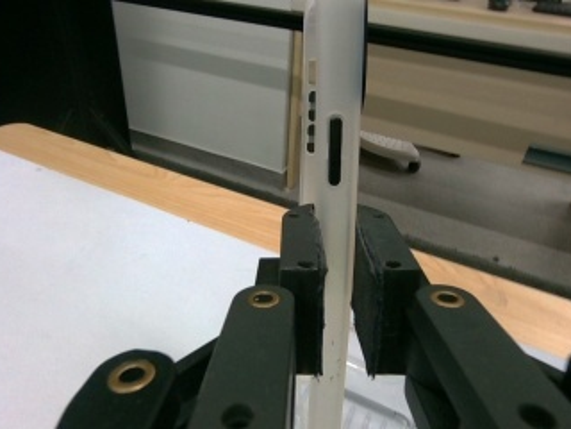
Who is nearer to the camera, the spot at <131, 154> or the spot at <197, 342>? The spot at <197, 342>
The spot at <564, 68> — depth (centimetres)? 73.8 cm
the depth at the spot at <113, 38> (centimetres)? 128.9 cm
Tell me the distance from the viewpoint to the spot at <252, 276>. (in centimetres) 33.0 cm
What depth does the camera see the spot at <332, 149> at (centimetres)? 7.4 cm
